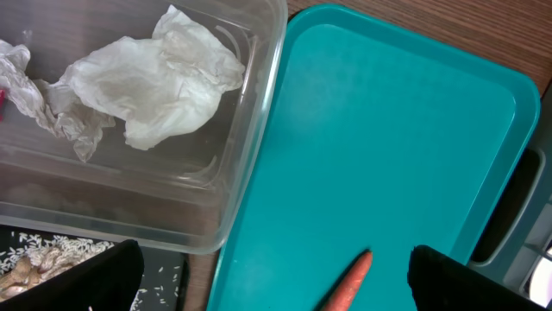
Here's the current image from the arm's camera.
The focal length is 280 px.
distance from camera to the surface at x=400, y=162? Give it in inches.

About 12.4 in.

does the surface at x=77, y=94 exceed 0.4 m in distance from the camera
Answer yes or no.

No.

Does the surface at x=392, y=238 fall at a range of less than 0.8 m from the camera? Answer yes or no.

Yes.

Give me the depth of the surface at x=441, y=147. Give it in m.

About 0.317 m.

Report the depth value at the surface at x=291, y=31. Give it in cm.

About 25.4 cm.

